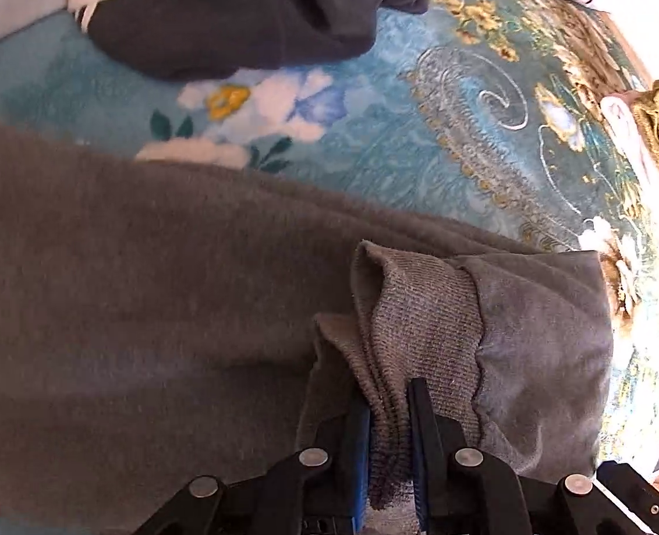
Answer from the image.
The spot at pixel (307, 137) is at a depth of 7.5 inches.
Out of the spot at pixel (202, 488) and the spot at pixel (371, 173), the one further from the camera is the spot at pixel (371, 173).
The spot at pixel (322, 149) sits 7.5 inches from the camera.
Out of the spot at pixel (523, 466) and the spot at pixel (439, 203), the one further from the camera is the spot at pixel (439, 203).
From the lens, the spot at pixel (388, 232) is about 7.0 inches away.
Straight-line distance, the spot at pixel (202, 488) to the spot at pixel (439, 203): 7.6 inches.
